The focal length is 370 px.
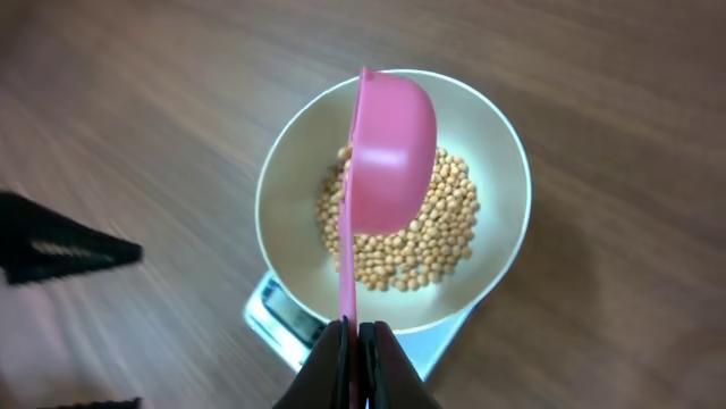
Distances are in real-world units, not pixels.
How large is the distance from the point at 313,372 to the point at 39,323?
490mm

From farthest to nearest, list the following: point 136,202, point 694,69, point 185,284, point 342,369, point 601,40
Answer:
point 136,202, point 185,284, point 601,40, point 694,69, point 342,369

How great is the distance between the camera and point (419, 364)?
260 millimetres

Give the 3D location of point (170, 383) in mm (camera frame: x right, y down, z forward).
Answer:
(-172, 164, 333)

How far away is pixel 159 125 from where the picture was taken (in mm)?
442

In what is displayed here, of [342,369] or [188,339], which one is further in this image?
[188,339]

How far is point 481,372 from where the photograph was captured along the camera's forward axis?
266 mm

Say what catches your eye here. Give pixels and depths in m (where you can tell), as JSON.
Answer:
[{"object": "small round tan-yellow beans", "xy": [425, 232], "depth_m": 0.260}, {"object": "deep round white bowl", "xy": [506, 148], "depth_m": 0.216}, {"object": "pink plastic scoop", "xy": [390, 148]}]

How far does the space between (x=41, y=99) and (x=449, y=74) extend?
0.58 meters

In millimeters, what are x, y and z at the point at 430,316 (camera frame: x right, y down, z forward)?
(40, 63, 205)

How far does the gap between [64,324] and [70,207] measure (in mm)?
140

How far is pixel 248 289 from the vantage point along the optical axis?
0.34m

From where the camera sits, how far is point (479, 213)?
256 mm

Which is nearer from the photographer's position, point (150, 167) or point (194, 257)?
point (194, 257)

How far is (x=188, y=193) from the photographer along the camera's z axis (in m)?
0.40

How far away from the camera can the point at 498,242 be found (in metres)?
0.22

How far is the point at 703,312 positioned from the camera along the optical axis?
0.788 feet

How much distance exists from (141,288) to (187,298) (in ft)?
0.20
